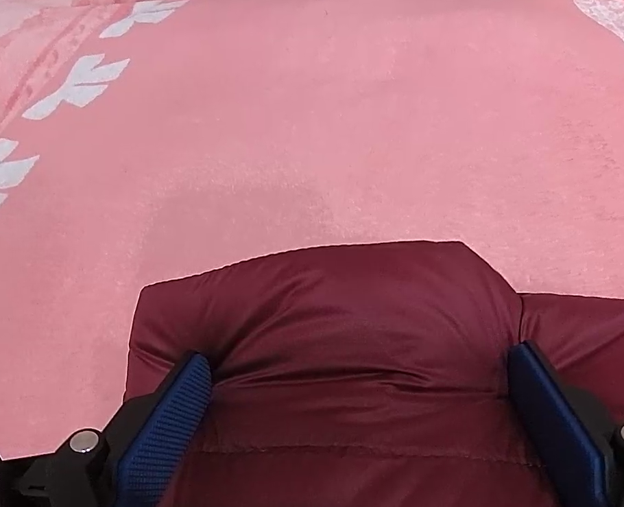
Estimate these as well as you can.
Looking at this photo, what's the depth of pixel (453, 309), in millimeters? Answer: 114 millimeters
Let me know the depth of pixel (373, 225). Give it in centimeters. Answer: 20.3 centimeters
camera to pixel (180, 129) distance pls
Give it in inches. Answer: 11.1 inches
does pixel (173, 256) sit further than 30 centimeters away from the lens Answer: no
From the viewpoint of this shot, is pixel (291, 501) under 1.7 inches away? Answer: no
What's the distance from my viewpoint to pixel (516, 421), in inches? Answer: 3.9 inches
